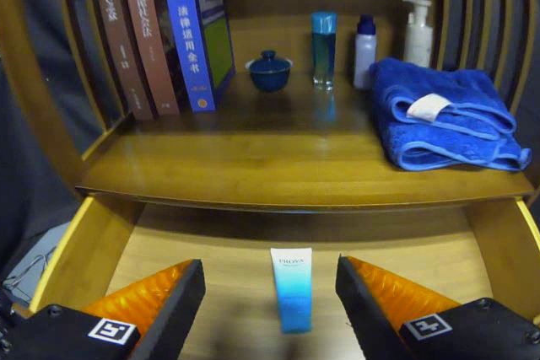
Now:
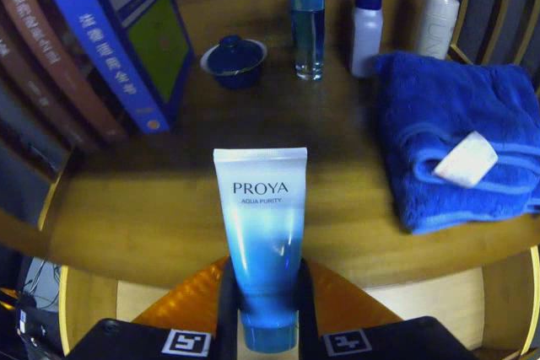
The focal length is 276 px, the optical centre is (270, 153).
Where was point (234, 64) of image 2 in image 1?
[269, 68]
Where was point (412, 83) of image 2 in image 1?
[390, 69]
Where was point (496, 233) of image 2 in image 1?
[476, 179]
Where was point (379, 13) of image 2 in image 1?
[374, 38]
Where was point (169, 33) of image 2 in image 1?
[223, 45]
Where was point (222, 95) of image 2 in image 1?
[256, 95]
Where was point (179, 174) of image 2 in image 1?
[219, 132]
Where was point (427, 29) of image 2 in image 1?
[409, 51]
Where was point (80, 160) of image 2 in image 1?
[131, 124]
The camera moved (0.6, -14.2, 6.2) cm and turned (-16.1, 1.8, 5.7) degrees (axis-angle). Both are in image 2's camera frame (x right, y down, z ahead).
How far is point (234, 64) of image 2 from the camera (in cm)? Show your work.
In image 1: (269, 68)
Lens distortion: too large to triangulate
Estimated depth ≈ 28.9 cm
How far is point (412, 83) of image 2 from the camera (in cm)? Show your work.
In image 1: (390, 69)
Lens distortion: too large to triangulate
Estimated depth ≈ 19.5 cm
